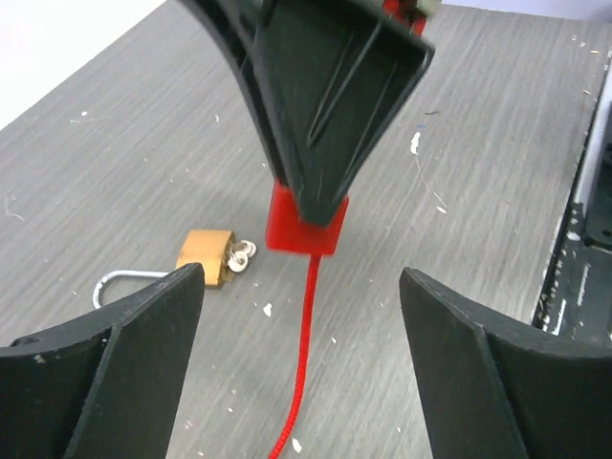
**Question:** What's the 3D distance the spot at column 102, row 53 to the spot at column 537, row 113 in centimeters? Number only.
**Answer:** 64.8

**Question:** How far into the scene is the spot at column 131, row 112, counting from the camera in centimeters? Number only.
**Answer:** 51.2

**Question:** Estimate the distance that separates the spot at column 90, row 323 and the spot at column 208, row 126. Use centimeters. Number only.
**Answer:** 42.0

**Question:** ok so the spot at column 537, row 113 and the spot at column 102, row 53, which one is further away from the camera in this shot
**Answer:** spot at column 102, row 53

